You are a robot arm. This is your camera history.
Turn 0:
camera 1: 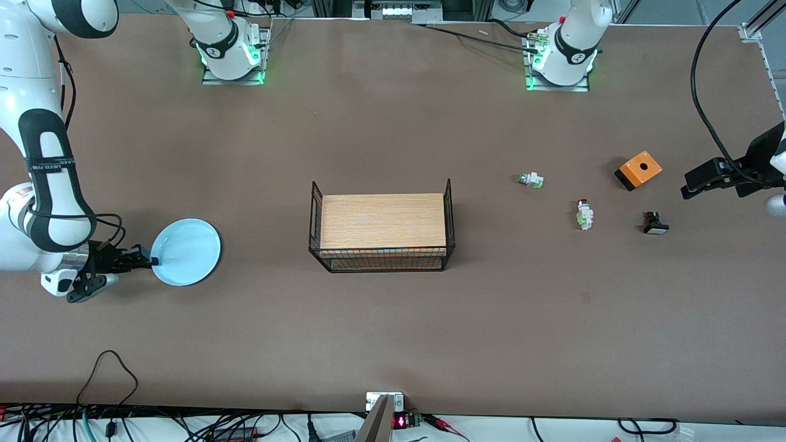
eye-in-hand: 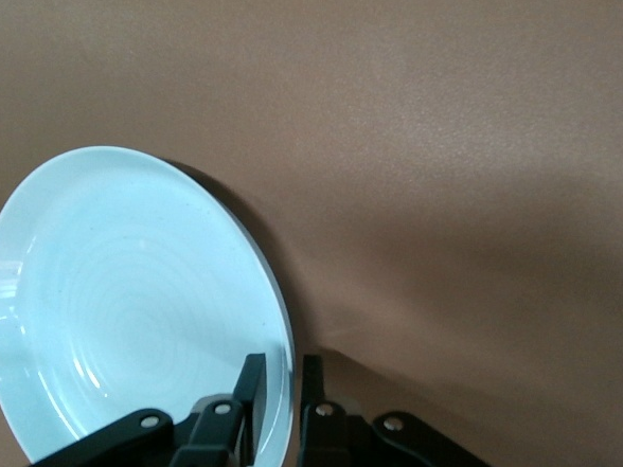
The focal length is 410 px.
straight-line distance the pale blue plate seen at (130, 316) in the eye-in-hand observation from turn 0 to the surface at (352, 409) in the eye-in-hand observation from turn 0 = 4.5 inches
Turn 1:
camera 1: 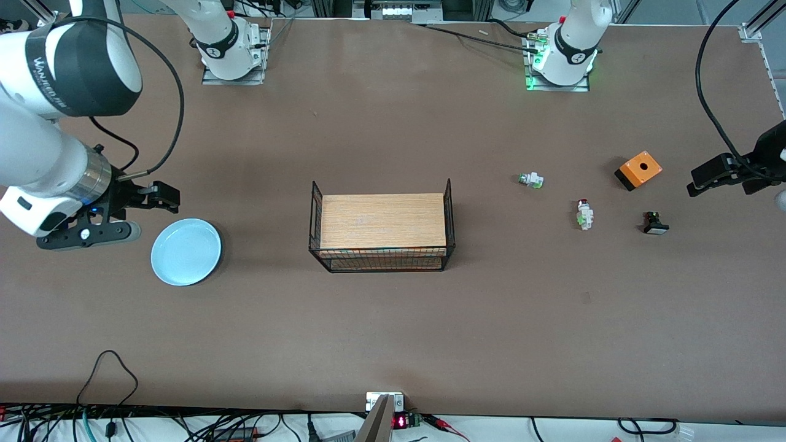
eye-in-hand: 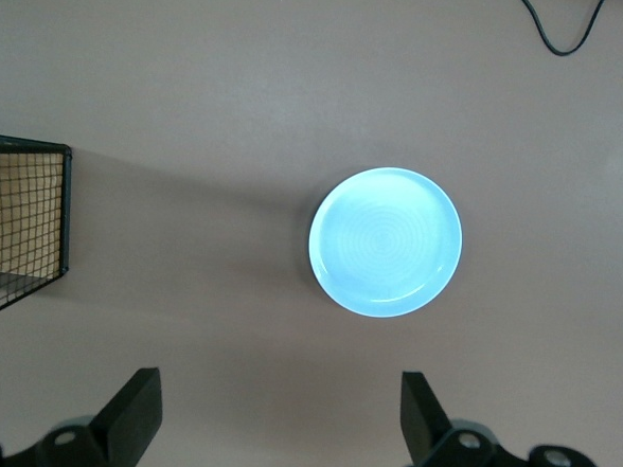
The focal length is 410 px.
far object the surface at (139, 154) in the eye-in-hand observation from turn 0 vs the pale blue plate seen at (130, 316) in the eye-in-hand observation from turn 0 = The pale blue plate seen at (130, 316) in the eye-in-hand observation from turn 0
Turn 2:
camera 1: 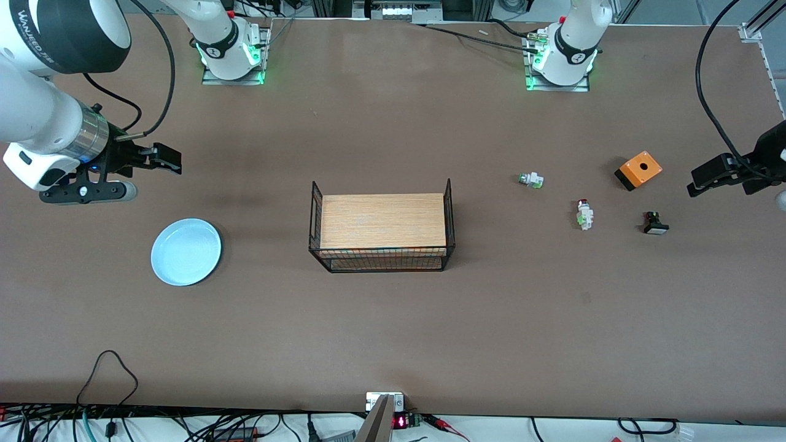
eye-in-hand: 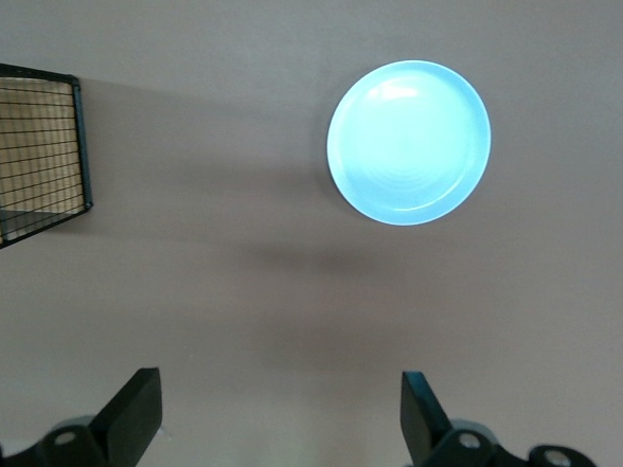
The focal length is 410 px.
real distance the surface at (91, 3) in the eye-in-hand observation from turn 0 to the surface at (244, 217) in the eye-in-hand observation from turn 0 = 5.1 inches
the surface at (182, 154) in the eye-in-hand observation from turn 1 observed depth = 18.8 inches
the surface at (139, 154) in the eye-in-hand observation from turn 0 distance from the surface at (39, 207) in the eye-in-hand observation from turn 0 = 2.9 inches
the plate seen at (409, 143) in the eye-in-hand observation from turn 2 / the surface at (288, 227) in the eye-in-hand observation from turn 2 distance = 7.0 inches
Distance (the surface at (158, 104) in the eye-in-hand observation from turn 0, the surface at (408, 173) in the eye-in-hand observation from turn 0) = 4.6 inches
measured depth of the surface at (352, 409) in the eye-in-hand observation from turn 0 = 6.2 inches
